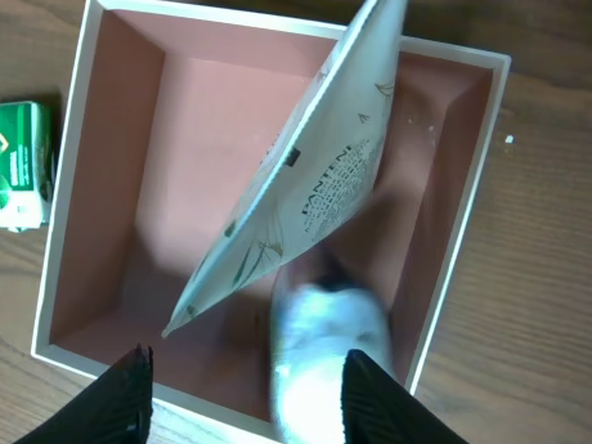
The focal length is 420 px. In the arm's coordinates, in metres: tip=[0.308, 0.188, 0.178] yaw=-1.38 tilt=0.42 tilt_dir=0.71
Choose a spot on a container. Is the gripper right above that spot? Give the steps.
Container: pixel (193, 72)
Going straight down, the gripper lands at: (308, 264)
Gap right in the image: about -0.079 m
Gap up in the image: about 0.128 m
Image right, in the arm's axes = (cos(yaw), sin(yaw)) = (cos(-1.38), sin(-1.38)) = (0.190, -0.982)
Image up, in the arm's axes = (-sin(yaw), cos(yaw)) = (0.982, 0.190)
Move = gap right * image right + gap up * image up = -0.079 * (0.190, -0.982) + 0.128 * (0.982, 0.190) = (0.111, 0.102) m
Target = tip + move = (0.308, 0.188) + (0.111, 0.102) = (0.419, 0.290) m
Length of the move = sqrt(0.111^2 + 0.102^2) = 0.151 m
Lined up (within 0.02 m)? 0.151 >= 0.02, so no
